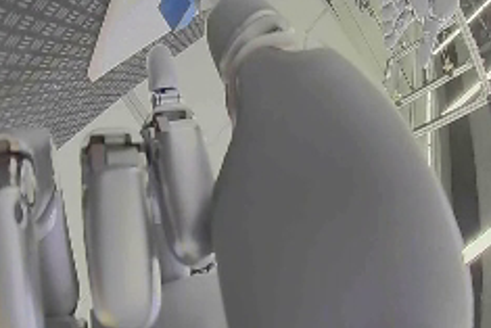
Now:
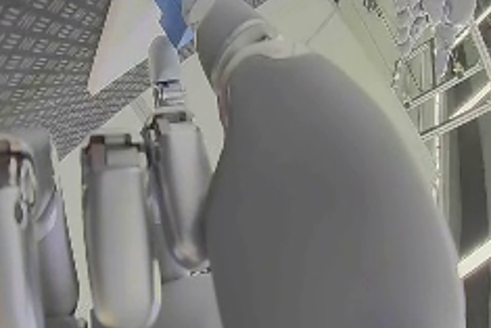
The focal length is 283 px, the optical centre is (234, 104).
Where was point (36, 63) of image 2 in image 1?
[21, 60]
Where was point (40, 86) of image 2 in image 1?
[27, 82]
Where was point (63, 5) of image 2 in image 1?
[46, 4]
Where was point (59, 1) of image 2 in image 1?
[42, 0]
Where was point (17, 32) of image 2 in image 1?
[3, 29]
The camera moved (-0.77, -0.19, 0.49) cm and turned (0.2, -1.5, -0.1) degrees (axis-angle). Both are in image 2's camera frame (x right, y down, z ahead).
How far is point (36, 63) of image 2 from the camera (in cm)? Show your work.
Same point in image 1: (21, 60)
Lens distortion: too large to triangulate
Depth ~ 10.3 cm
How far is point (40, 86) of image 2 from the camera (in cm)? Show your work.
Same point in image 1: (27, 82)
Lens distortion: too large to triangulate
Depth ~ 11.9 cm
